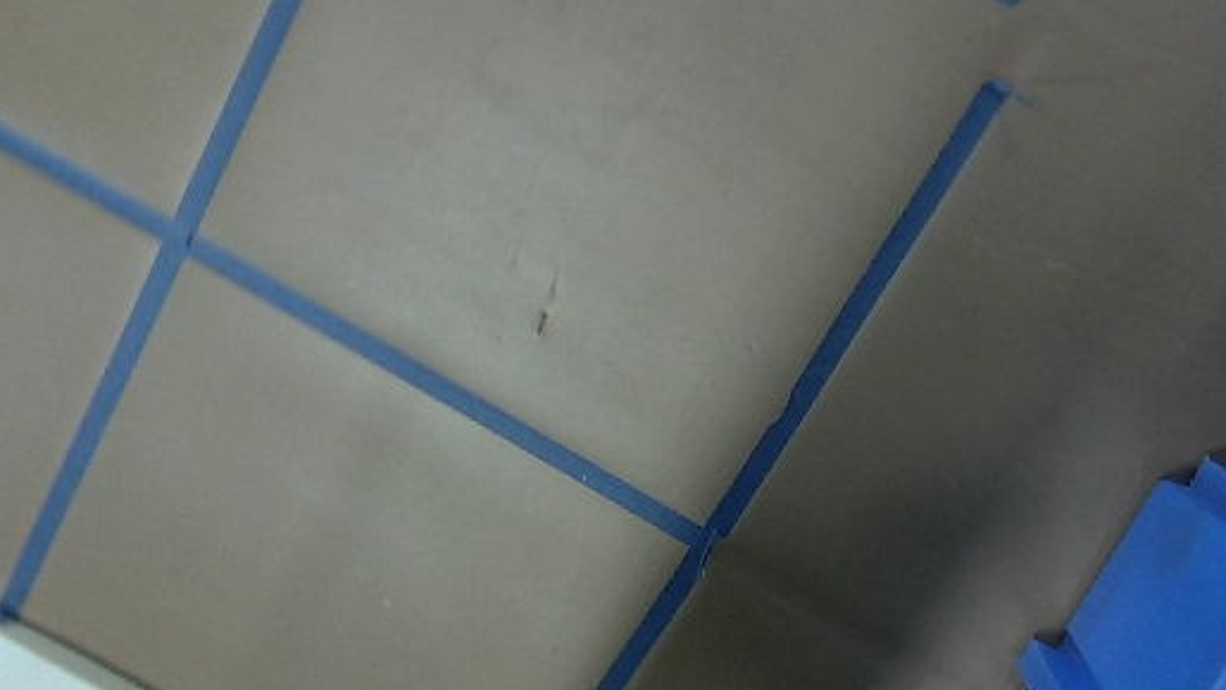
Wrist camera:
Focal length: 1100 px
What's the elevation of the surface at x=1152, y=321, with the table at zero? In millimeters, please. About 0 millimetres
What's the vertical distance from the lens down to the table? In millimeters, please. About 424 millimetres
